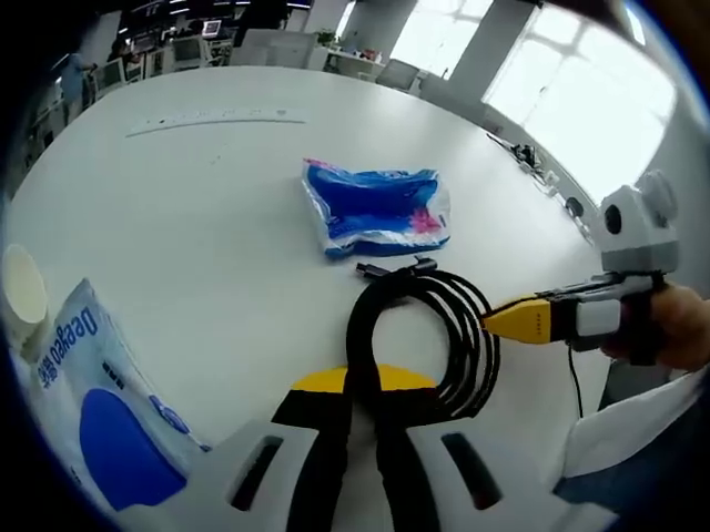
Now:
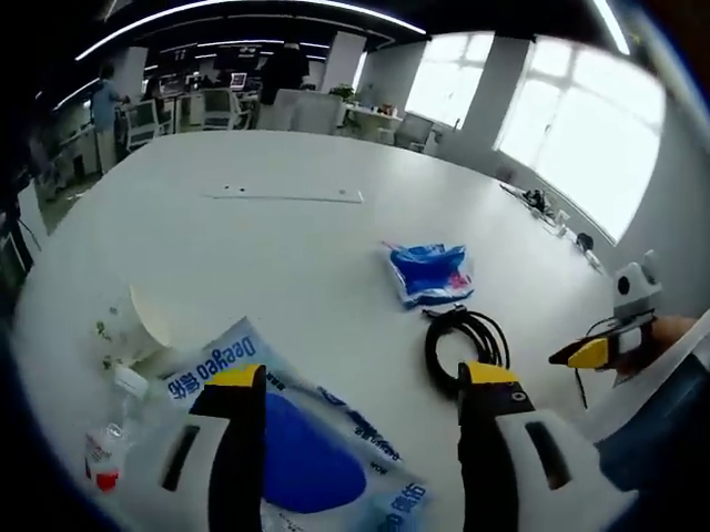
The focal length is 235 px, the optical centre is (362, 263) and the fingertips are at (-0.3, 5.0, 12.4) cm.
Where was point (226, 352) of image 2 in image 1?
[66, 329]
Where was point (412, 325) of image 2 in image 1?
[338, 286]
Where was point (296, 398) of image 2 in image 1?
[135, 402]
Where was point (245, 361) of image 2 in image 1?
[85, 343]
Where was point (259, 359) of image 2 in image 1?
[98, 341]
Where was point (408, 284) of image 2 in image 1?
[335, 220]
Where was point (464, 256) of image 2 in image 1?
[436, 186]
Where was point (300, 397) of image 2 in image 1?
[138, 401]
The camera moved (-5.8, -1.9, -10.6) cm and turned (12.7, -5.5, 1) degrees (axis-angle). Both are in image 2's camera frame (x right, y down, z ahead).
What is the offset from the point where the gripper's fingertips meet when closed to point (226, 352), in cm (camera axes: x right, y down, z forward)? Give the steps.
Same point in image 1: (66, 329)
Lens distortion: too large to triangulate
Depth ≈ 15.3 cm
Right of the camera ≈ -10.8 cm
Down from the camera ≈ 7.0 cm
Offset = (right, down, depth) - fingertips = (-10.8, 7.0, 15.3) - (-0.3, 5.0, 12.4) = (-10.5, 2.0, 2.9) cm
Between the fingers? no
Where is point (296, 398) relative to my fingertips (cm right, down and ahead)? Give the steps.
Same point in image 1: (135, 402)
Lens distortion: too large to triangulate
Depth ≈ 15.8 cm
Right of the camera ≈ -5.2 cm
Down from the camera ≈ 10.7 cm
Offset = (right, down, depth) - fingertips = (-5.2, 10.7, 15.8) - (-0.3, 5.0, 12.4) = (-4.9, 5.7, 3.4) cm
Between the fingers? no
